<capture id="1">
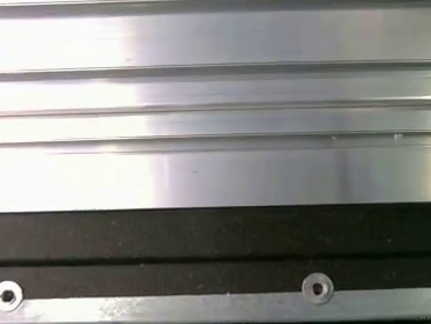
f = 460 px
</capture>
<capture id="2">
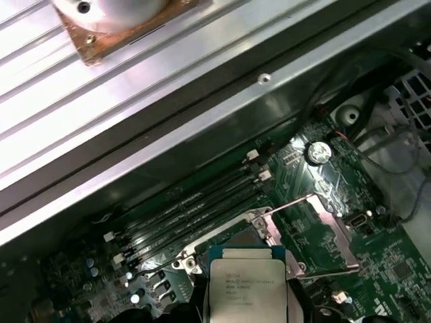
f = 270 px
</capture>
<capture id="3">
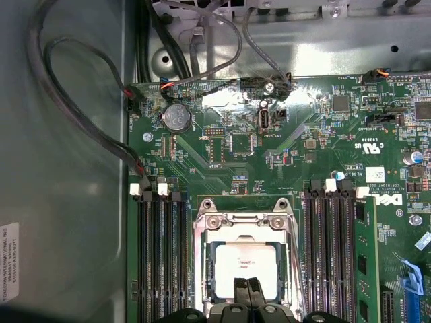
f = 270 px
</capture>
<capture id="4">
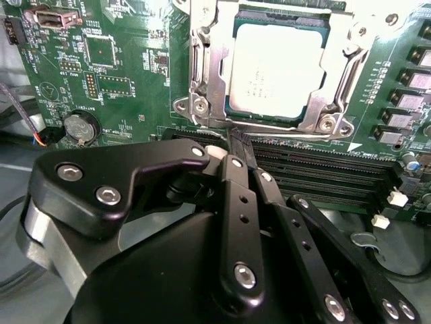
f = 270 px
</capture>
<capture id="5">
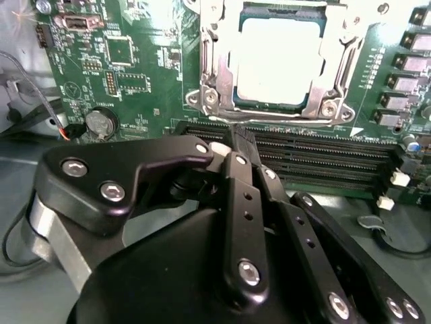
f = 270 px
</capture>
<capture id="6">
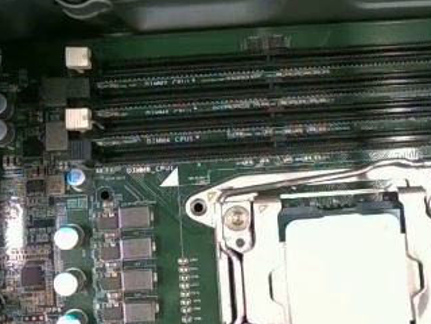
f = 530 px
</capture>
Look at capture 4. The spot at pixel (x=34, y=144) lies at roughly 21 cm from the camera.
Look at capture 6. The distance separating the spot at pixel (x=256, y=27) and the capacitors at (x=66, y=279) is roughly 11 cm.
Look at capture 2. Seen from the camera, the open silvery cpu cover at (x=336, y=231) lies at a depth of 18 cm.
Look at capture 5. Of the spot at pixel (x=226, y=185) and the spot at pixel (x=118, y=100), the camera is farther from the spot at pixel (x=118, y=100).
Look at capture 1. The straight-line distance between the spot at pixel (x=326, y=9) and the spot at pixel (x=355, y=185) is 10 cm.
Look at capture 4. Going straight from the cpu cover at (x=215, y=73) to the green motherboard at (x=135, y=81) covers 5 cm.
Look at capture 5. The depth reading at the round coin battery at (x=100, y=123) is 19 cm.
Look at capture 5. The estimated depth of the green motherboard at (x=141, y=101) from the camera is 18 cm.
